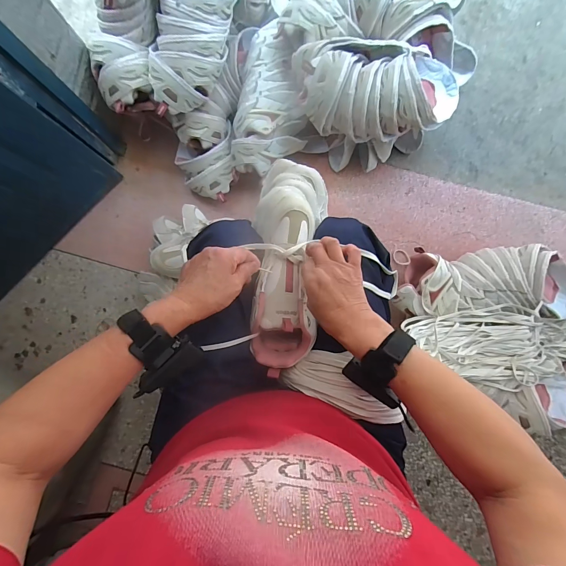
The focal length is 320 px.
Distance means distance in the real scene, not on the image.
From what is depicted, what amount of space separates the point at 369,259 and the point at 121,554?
394mm

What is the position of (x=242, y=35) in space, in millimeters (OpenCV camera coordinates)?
(-117, -715, 928)

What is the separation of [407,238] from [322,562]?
899 millimetres

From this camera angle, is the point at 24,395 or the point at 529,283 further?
the point at 529,283

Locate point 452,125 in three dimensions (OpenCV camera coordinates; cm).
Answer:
(54.7, -50.7, 103.2)

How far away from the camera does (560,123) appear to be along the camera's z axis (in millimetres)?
1103

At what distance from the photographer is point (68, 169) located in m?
0.81

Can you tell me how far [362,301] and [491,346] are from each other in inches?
23.14

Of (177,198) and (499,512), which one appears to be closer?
(499,512)

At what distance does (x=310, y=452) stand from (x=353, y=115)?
760 millimetres

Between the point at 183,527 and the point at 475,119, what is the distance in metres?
1.31

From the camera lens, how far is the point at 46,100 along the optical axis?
2.290 ft

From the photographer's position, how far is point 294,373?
450 millimetres

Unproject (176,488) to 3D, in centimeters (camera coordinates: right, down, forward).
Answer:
(-6.6, 12.7, 19.8)

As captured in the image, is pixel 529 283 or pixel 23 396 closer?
pixel 23 396

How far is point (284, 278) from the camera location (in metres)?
0.43

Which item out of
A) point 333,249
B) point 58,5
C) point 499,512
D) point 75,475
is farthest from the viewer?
point 58,5

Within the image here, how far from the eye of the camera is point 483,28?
3.855ft

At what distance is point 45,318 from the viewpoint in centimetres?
94.5

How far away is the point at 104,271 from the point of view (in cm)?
94.3

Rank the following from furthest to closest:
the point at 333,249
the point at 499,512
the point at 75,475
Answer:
the point at 75,475
the point at 333,249
the point at 499,512

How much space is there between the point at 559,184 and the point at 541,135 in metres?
0.18

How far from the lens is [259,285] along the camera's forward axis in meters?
0.43
